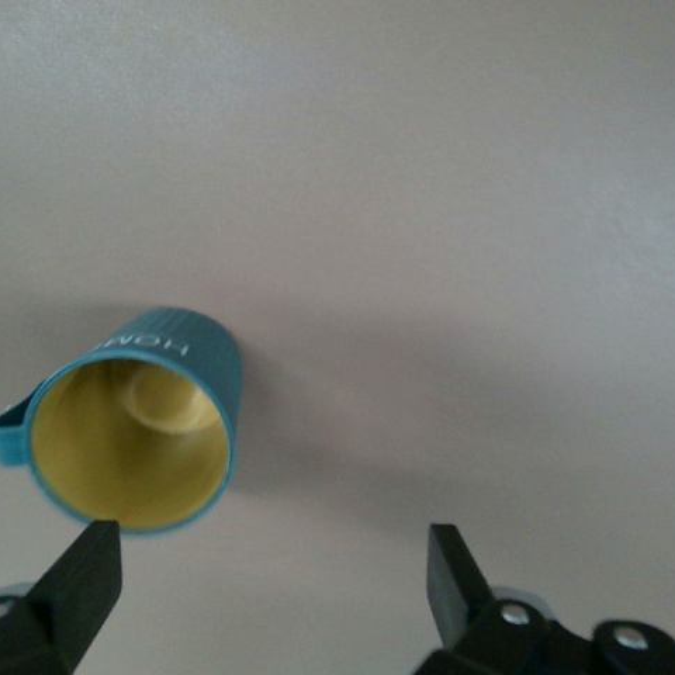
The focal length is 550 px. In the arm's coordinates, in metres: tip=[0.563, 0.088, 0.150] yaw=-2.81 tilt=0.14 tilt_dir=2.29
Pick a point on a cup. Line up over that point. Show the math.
Cup: pixel (125, 432)
Spot straight below the gripper: (279, 378)
Gap right in the picture ≈ -0.083 m
Gap up in the picture ≈ -0.020 m
Picture right, in the arm's axes = (cos(yaw), sin(yaw)) = (cos(-2.81), sin(-2.81)) = (-0.946, -0.326)
Picture up, in the arm's axes = (-sin(yaw), cos(yaw)) = (0.326, -0.946)
Move = gap right × picture right + gap up × picture up = -0.083 × (-0.946, -0.326) + (-0.020) × (0.326, -0.946) = (0.072, 0.046) m
Goal = tip + move = (0.563, 0.088) + (0.072, 0.046) = (0.635, 0.134) m
Distance to move = √(0.072² + 0.046²) = 0.085 m
Lined up to begin with (within 0.02 m)? 0.085 ≥ 0.02, so no
